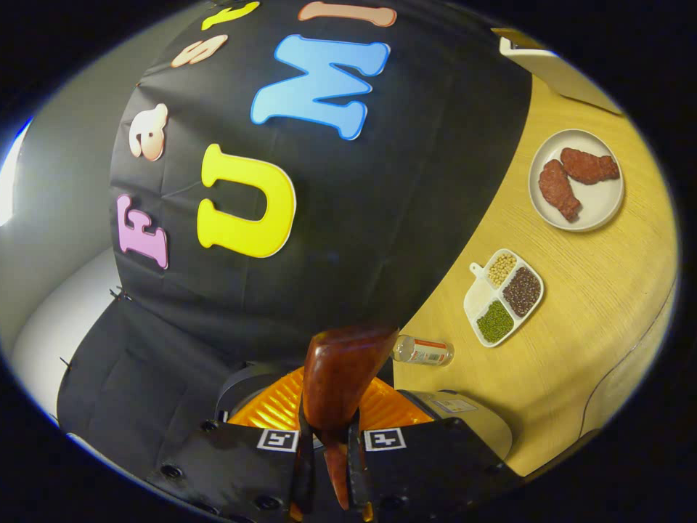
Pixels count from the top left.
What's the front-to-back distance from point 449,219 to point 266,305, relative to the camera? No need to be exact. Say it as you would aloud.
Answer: ten centimetres
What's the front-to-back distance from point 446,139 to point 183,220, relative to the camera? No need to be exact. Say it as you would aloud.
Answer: nine centimetres
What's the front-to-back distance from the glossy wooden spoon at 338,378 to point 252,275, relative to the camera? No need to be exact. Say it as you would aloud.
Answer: fifty centimetres
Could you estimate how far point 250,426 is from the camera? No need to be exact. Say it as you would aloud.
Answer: six centimetres
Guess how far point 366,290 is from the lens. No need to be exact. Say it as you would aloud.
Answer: sixty centimetres
